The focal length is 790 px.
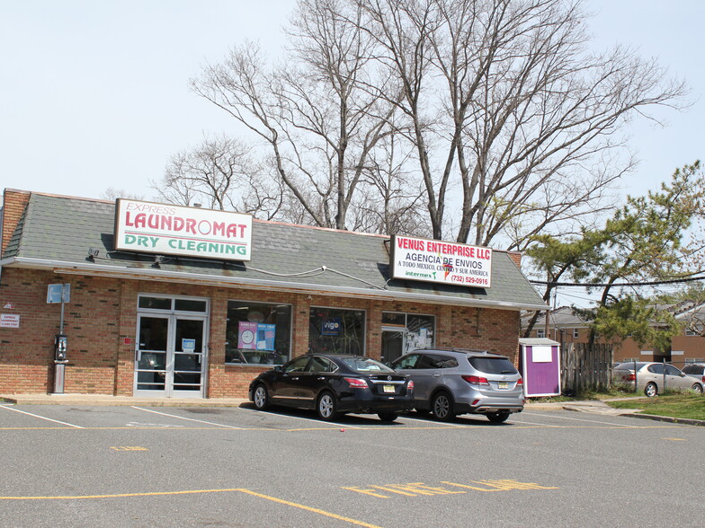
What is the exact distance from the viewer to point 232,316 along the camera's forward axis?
22.1 m

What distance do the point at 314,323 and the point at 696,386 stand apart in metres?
18.2

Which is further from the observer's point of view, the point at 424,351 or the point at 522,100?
the point at 522,100

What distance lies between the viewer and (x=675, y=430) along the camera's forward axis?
1883 centimetres

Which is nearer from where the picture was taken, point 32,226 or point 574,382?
point 32,226

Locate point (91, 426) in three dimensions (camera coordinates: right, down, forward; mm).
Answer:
(-4479, 2798, 13484)

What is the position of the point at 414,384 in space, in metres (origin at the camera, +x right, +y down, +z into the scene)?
(1.45, 2.86, 18.58)

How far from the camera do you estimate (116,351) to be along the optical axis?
20062mm

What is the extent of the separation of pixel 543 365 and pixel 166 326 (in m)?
12.5

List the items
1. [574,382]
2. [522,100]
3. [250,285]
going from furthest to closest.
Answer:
[522,100], [574,382], [250,285]

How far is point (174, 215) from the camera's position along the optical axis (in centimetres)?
2039

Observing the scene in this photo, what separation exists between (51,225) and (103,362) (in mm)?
3643

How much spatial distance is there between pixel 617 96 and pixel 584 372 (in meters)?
15.4

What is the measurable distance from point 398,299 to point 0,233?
11464mm

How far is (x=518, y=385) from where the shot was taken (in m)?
18.2

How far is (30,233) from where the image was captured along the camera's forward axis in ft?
61.7

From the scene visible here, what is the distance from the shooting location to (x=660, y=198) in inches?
1205

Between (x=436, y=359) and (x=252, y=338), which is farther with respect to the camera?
(x=252, y=338)

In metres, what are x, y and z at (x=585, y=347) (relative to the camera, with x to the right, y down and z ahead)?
(8.40, 3.03, 28.33)

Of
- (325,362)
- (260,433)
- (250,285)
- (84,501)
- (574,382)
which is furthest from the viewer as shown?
(574,382)

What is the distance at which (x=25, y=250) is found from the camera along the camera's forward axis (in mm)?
18265

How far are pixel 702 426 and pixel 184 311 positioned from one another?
13.9 m

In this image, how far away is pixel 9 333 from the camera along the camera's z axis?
1883 cm
